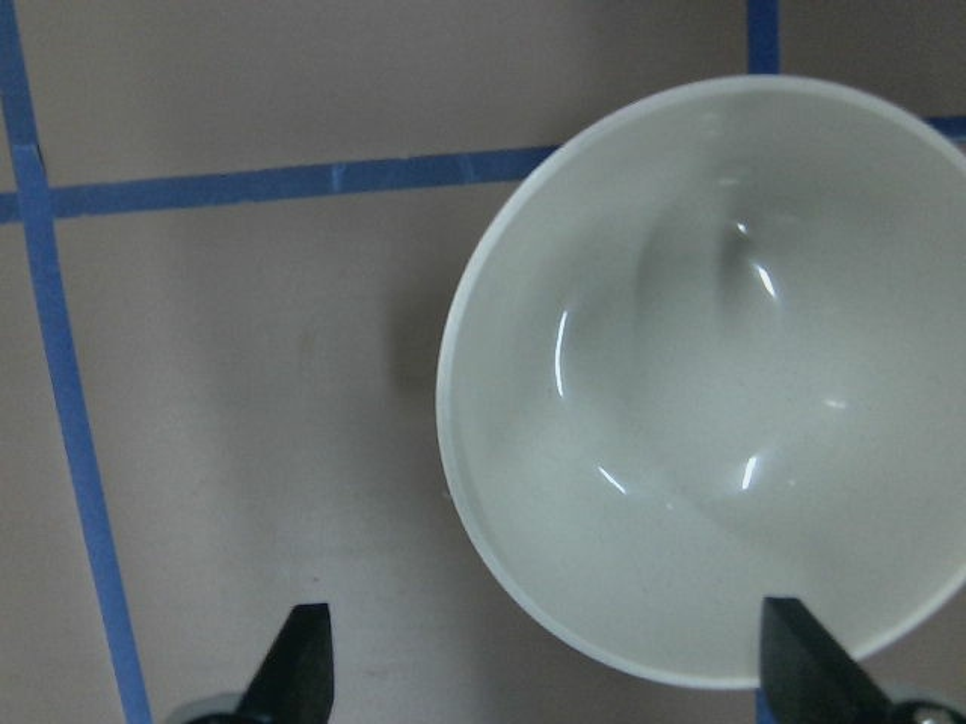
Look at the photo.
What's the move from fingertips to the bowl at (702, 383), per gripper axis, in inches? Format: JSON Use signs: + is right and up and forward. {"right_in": 2.3, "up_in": 1.7, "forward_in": 3.1}
